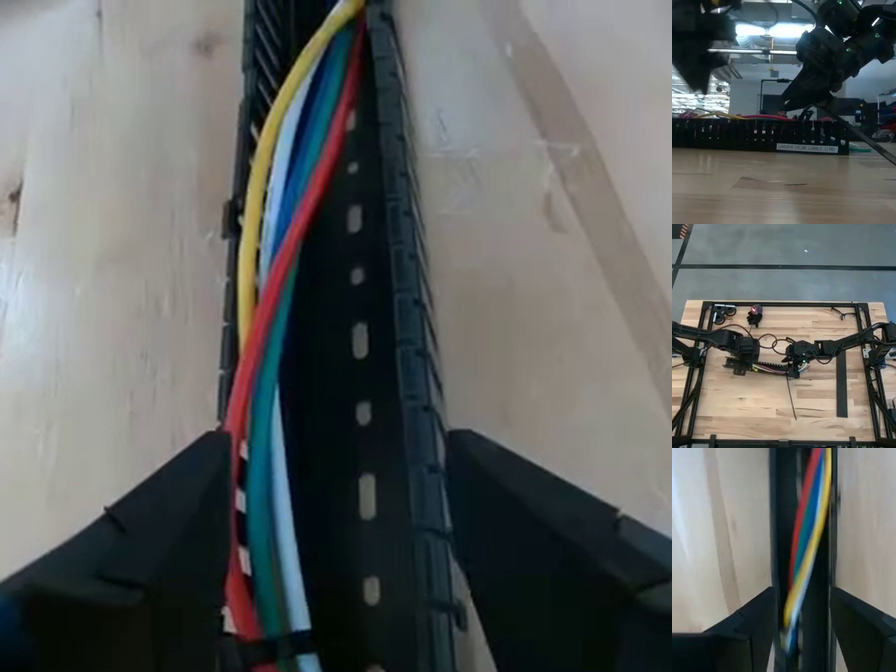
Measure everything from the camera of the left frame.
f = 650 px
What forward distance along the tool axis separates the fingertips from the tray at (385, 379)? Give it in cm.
7.8 cm

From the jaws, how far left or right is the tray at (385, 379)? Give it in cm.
1.7 cm to the right

